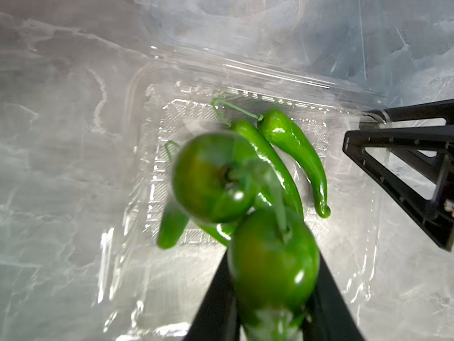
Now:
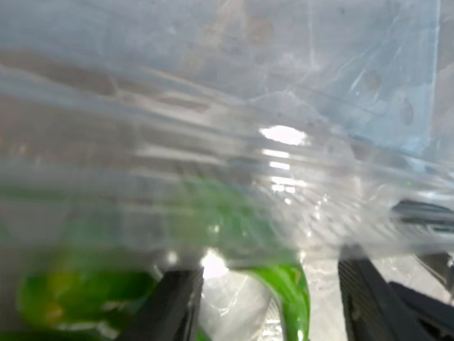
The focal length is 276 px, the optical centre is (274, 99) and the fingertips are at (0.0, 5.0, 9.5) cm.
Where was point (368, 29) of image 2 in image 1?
[332, 42]
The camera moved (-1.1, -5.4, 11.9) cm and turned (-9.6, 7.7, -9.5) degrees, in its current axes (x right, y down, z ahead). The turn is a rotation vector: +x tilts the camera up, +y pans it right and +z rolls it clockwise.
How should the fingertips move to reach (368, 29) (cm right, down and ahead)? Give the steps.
In image 1: (332, 42)
Lens distortion: small
Without the rotation = (332, 42) rotated by (9.6, -7.7, 9.5) degrees = (309, 1)
Disparity in x = 309 - 368 = -59 px
Pixels from centre = 309 - 274 = 35 px
Depth = (focal length * move right - pixels from centre * move ahead) / disparity = (276 * (-1.1) - 35 * 11.9) / (-59) = (-303.6 - 416.5) / (-59) = -720.1 / (-59) = 12.2 cm
Right of the camera ≈ 4.1 cm
Down from the camera ≈ -2.9 cm
From the fingertips = (right, down, depth) - fingertips = (4.1, -2.9, 12.2) - (0.0, 5.0, 9.5) = (4.1, -7.9, 2.7) cm
If I closed now, would that point be between the fingertips? no
